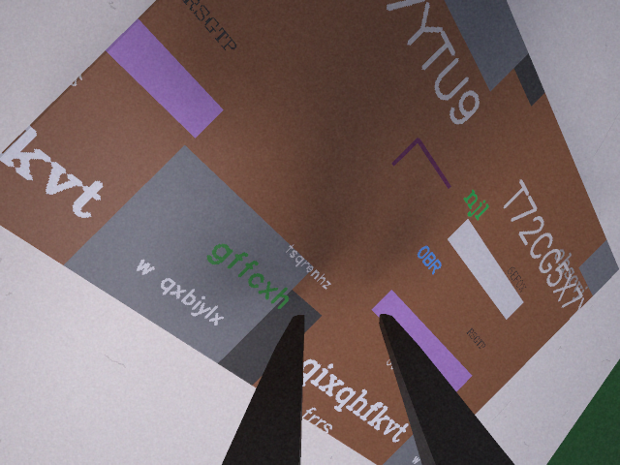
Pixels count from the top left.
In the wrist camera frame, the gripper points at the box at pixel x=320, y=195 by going up.
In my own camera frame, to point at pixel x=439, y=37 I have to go up.
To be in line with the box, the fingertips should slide 8 millimetres to the left.
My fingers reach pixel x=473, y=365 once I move 74 millimetres to the right, 56 millimetres down and 40 millimetres forward.
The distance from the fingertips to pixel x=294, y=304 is 22 millimetres.
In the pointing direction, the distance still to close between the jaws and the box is 19 millimetres.
